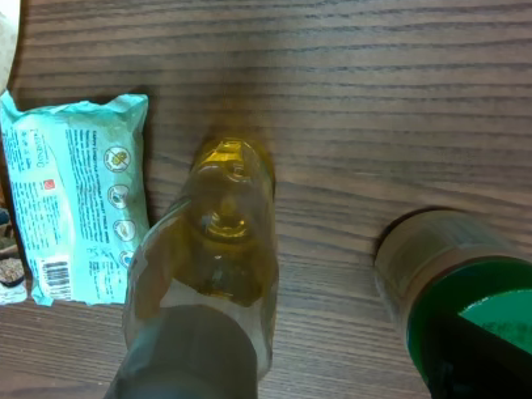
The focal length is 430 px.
Query: Scanning the photo bottom row first and moving up, which gets encountered earlier, the snack pouch at x=72, y=143 or the bottle at x=203, y=267? Format: JSON
Result: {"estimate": "the bottle"}
Query: Which side of the bottle at x=203, y=267 is the snack pouch at x=72, y=143 on, left or right? Format: JSON
Result: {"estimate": "left"}
Query: Looking at a see-through print of this image from behind, is the bottle at x=203, y=267 to the right or left of the snack pouch at x=72, y=143? Format: JSON
Result: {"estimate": "left"}
Query: If a background remover erased everything farther away than the nearer of the snack pouch at x=72, y=143 and the bottle at x=203, y=267, would the snack pouch at x=72, y=143 survive? Format: JSON
Result: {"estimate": "no"}
